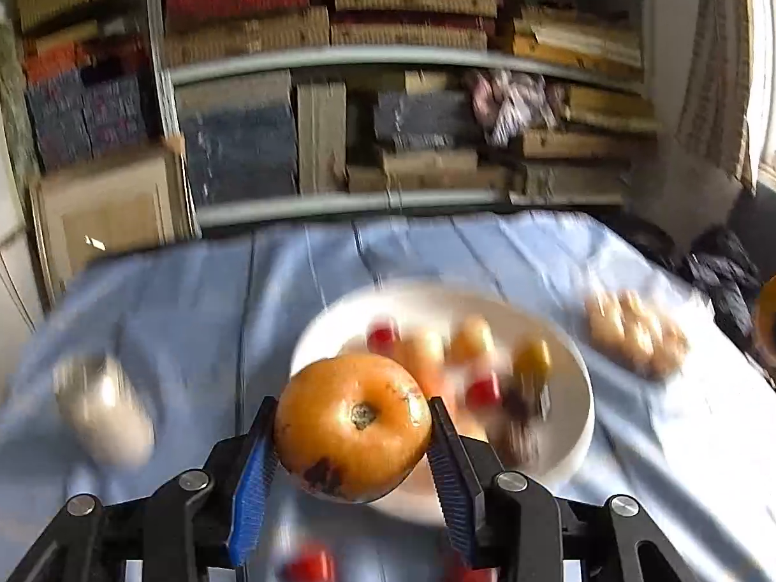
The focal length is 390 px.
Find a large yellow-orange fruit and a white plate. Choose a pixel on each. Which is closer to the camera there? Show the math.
Large yellow-orange fruit: pixel (353, 415), depth ≈ 10.0 cm
White plate: pixel (435, 306), depth ≈ 40.9 cm
Comparison: 10.0 < 40.9
Closer: large yellow-orange fruit
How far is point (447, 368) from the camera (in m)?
0.356
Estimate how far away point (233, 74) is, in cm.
108.3
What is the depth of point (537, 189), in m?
1.318
